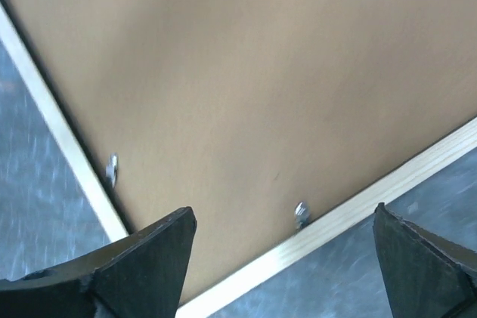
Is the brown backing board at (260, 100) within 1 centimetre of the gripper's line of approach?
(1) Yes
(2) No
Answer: (2) No
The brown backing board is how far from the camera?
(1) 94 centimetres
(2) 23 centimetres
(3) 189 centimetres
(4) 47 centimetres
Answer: (2) 23 centimetres
